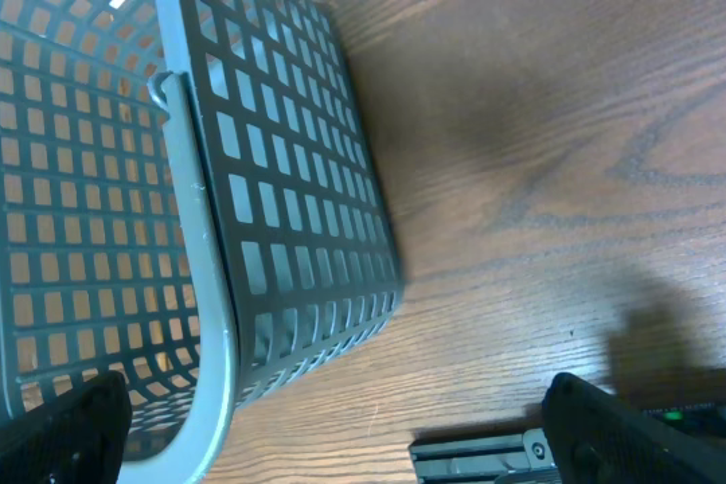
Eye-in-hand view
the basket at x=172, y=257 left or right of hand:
left
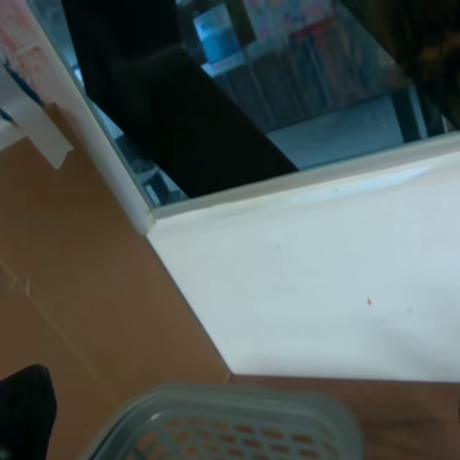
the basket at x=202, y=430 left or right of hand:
left
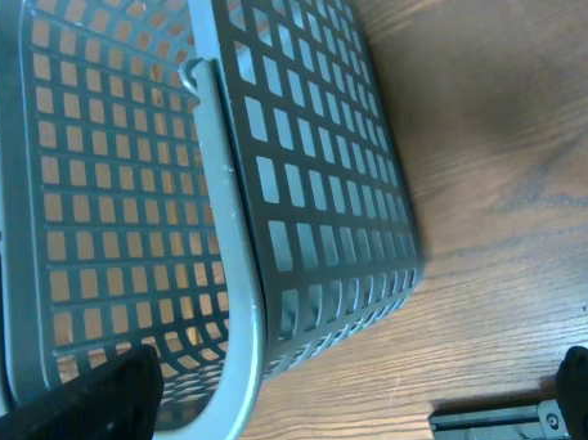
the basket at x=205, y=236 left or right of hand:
left
